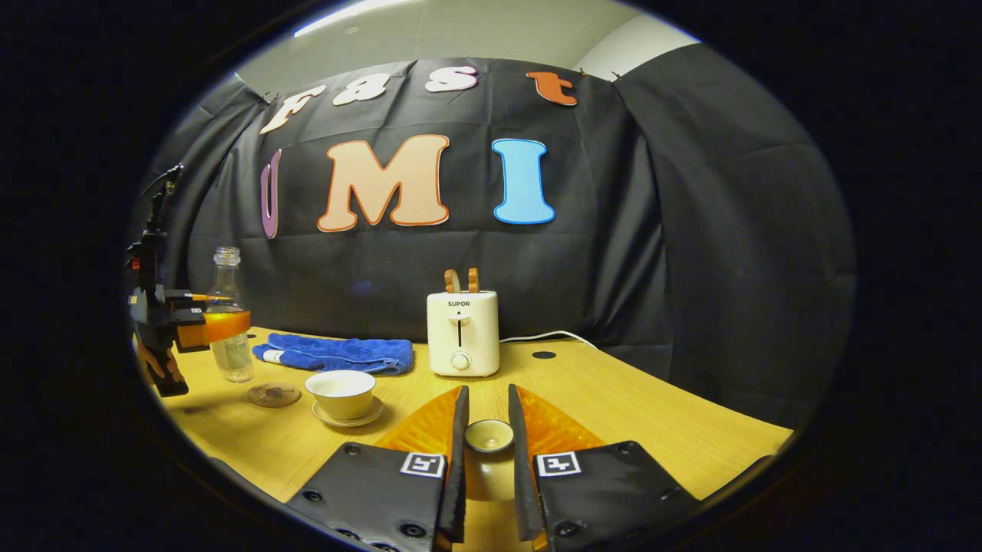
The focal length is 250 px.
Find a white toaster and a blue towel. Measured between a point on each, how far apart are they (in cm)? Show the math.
White toaster: pixel (462, 313), depth ≈ 41.7 cm
Blue towel: pixel (308, 353), depth ≈ 40.5 cm
Difference across the image ≈ 36.6 cm
Depth difference = 41.7 - 40.5 = 1.2 cm
Straight-line distance = sqrt(difference across the image^2 + depth difference^2) = sqrt(36.6^2 + 1.2^2) = 36.6 cm
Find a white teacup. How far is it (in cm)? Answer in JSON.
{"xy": [339, 388], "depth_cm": 24.1}
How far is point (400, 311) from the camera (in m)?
0.656
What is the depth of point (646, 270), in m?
0.622
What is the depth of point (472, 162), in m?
0.641
